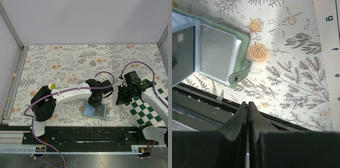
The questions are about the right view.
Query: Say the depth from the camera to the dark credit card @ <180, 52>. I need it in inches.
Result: ~8.3 inches
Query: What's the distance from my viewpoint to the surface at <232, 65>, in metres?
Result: ~0.241 metres
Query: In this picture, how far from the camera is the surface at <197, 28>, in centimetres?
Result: ~21.9 centimetres
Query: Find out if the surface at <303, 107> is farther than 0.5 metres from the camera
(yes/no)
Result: no
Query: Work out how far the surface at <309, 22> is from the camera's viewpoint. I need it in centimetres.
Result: ~18.1 centimetres
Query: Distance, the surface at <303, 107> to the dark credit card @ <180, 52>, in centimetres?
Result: ~20.6 centimetres
